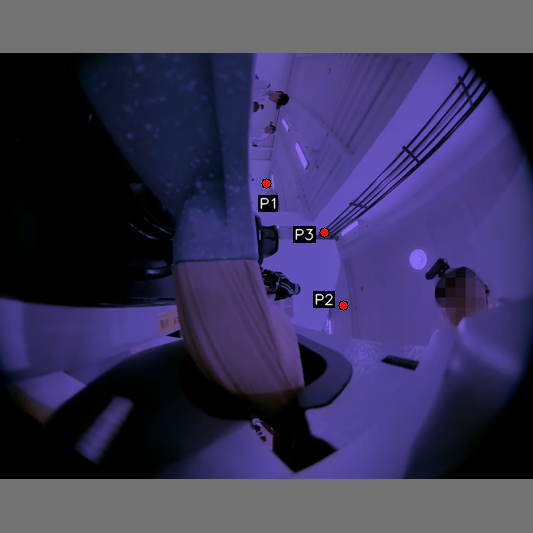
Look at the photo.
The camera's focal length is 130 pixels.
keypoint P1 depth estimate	5.84 metres
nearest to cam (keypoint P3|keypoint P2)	Keypoint P3
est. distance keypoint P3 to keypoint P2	3.73 metres
